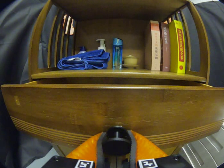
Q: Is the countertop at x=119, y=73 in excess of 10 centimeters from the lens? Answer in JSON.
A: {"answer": true}
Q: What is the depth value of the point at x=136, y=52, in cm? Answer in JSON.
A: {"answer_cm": 57.5}
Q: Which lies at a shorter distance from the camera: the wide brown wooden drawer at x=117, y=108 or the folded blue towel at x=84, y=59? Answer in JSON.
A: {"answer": "wide brown wooden drawer"}
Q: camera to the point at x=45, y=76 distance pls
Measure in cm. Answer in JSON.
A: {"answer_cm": 25.8}
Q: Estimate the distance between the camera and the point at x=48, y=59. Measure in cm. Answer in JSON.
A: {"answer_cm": 35.1}
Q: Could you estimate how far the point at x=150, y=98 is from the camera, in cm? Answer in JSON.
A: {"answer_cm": 13.6}
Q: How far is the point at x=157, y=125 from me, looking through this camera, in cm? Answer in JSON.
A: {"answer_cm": 14.4}
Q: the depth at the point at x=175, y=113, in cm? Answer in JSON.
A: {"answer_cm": 13.8}
